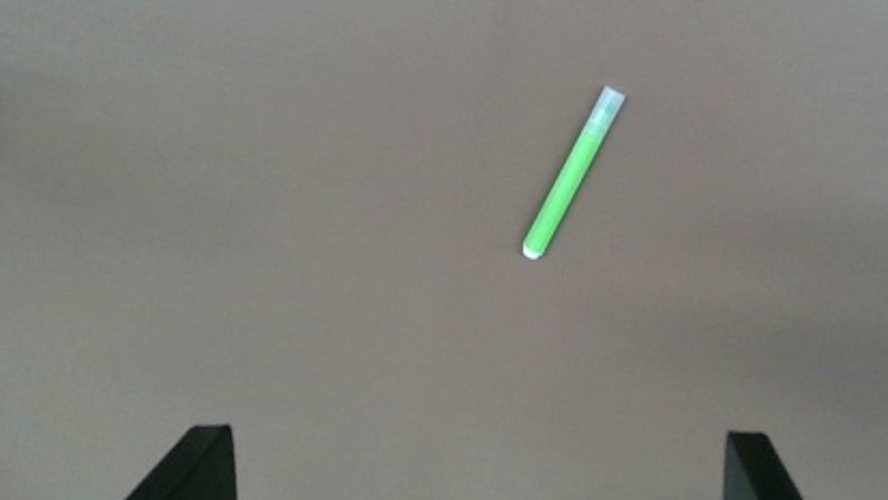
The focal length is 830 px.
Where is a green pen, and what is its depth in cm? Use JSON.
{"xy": [571, 177], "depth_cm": 58.2}
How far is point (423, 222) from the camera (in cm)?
59.7
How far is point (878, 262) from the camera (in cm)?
59.3
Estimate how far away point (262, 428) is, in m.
0.634
